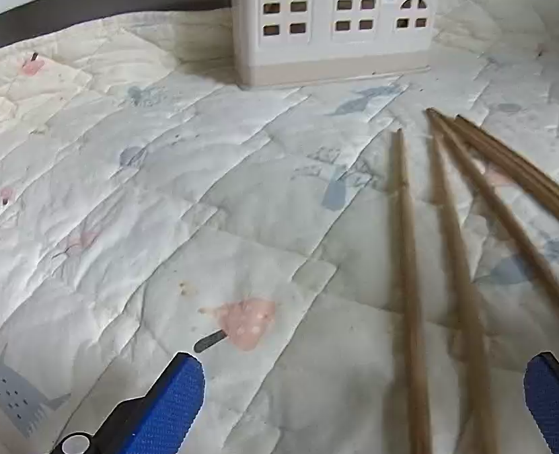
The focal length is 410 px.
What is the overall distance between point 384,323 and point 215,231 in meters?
0.096

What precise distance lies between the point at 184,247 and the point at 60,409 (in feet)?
0.324

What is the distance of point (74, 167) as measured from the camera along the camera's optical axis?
0.892 feet

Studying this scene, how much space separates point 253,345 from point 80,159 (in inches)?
8.12

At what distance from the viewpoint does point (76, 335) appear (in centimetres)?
16.6

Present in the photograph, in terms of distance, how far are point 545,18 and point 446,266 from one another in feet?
1.570

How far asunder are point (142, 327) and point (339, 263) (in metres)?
0.093

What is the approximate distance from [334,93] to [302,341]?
0.783ft

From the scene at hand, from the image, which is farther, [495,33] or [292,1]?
[495,33]

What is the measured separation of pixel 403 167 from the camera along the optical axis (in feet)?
0.785

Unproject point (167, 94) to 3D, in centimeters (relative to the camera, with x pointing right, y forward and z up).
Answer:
(-10.4, 35.2, 11.7)

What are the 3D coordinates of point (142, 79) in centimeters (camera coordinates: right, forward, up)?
(-14.1, 37.8, 14.4)

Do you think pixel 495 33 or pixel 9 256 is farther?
pixel 495 33

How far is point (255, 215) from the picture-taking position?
0.715 ft

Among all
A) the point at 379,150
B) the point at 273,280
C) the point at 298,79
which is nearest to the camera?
the point at 273,280

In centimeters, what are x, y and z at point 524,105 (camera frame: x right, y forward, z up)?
(21.7, 31.8, 11.5)

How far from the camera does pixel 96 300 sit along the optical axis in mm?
180

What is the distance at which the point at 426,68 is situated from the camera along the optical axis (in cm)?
38.0

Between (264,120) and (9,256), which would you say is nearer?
(9,256)

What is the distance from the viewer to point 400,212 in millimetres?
212

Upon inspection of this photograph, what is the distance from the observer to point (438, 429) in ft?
0.410

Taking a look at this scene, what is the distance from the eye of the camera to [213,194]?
9.22 inches

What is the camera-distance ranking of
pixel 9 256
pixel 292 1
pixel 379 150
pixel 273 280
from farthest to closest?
pixel 292 1
pixel 379 150
pixel 9 256
pixel 273 280
